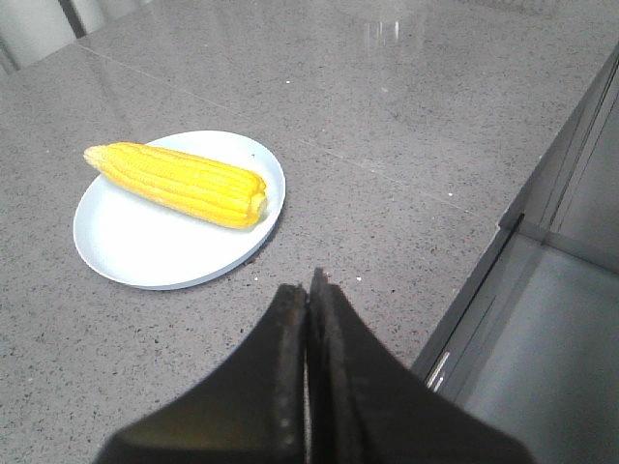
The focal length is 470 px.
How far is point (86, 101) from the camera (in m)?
0.579
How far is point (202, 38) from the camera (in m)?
0.658
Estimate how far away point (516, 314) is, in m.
1.238
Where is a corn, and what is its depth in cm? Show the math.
Location: (222, 193)
Edge pixels: (166, 206), (182, 152)
Size in the image = sqrt((182 - 166)**2 + (206 - 152)**2) = 56 px
Real size ~ 4.9 cm
Depth = focal length * real size / size in the image = 470 * 4.9 / 56 = 41.1 cm
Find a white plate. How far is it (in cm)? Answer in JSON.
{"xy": [140, 244], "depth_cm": 40.7}
